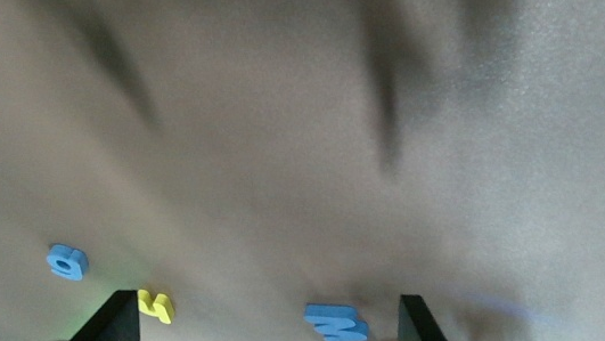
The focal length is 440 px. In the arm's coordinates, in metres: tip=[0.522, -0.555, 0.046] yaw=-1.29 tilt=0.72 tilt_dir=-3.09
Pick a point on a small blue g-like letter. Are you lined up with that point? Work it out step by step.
Small blue g-like letter: at (335, 321)
Spot straight below the gripper: (296, 203)
Offset right in the picture ≈ 0.023 m
Offset up in the picture ≈ -0.100 m
Picture right, in the arm's axes = (cos(yaw), sin(yaw)) = (cos(-1.29), sin(-1.29)) = (0.277, -0.961)
Picture up, in the arm's axes = (-sin(yaw), cos(yaw)) = (0.961, 0.277)
Move = offset right · picture right + offset up · picture up = 0.023 · (0.277, -0.961) + (-0.100) · (0.961, 0.277) = (-0.090, -0.050) m
Target = tip + move = (0.522, -0.555) + (-0.090, -0.050) = (0.432, -0.605) m
Length of the move = √((-0.090)² + (-0.050)²) = 0.103 m
Lined up (within 0.02 m)? 0.103 ≥ 0.02, so no
